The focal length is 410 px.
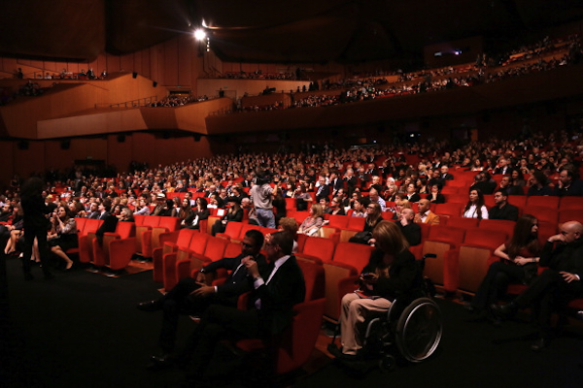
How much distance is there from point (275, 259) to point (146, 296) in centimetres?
201

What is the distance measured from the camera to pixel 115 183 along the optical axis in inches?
481

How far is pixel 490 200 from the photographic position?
4.91 metres

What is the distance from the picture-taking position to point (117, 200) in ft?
20.4

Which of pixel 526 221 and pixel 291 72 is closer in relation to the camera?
pixel 526 221

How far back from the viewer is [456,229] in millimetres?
3566

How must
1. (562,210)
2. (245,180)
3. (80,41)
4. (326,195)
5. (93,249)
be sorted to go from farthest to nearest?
(80,41), (245,180), (326,195), (93,249), (562,210)

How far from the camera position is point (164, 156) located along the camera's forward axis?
51.6 feet

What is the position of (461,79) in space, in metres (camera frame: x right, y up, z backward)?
(5.12, 3.47, -12.25)

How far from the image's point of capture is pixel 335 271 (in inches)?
109

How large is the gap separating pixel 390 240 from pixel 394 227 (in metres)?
0.08

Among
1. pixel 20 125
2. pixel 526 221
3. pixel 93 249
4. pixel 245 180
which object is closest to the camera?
pixel 526 221

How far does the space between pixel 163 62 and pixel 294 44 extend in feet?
19.7

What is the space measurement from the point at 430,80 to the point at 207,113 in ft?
27.4

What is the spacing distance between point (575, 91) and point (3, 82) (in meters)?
17.2

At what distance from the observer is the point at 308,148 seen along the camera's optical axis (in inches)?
572

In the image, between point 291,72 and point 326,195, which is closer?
point 326,195

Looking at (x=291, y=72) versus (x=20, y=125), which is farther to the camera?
(x=291, y=72)

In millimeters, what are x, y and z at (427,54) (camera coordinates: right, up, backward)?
(5603, 5764, -16781)

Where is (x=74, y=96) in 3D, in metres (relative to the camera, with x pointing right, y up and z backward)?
(-7.89, 3.55, -14.76)

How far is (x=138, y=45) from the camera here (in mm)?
17734

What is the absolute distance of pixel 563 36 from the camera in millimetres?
13523

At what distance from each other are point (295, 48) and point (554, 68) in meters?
10.9
